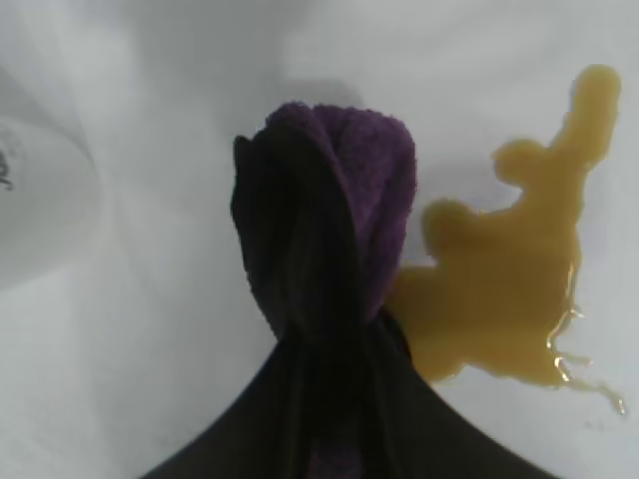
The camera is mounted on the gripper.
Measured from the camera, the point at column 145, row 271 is 0.188 meters away.
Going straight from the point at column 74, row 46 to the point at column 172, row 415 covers 0.141 meters.
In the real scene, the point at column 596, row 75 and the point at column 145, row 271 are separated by 0.160 meters, point to point.
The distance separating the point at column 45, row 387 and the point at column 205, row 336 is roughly 0.072 meters.
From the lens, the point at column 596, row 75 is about 0.147 meters away.
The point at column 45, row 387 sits 0.201 meters from the camera.
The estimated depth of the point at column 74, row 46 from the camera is 0.192 meters.
